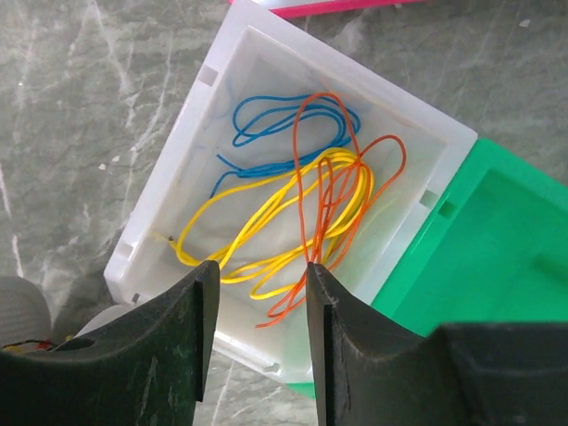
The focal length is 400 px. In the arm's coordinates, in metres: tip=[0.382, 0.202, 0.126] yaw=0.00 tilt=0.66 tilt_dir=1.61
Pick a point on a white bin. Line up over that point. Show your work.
White bin: pixel (260, 50)
Spot straight below the gripper: (275, 212)
Offset right in the image: about -0.004 m
Offset up in the image: about 0.086 m
Image right, in the arm's axes = (cos(yaw), sin(yaw)) = (cos(0.00), sin(0.00)) = (1.000, 0.000)
Image up, in the arm's axes = (-sin(yaw), cos(yaw)) = (0.000, 1.000)
Move = offset right * image right + offset up * image up = -0.004 * (1.000, 0.000) + 0.086 * (0.000, 1.000) = (-0.004, 0.086) m
New position = tip + move = (0.382, 0.202) + (-0.004, 0.086) = (0.378, 0.288) m
Length of the move = sqrt((-0.004)^2 + 0.086^2) = 0.086 m
Lined up before moving (within 0.02 m)? 0.086 >= 0.02, so no
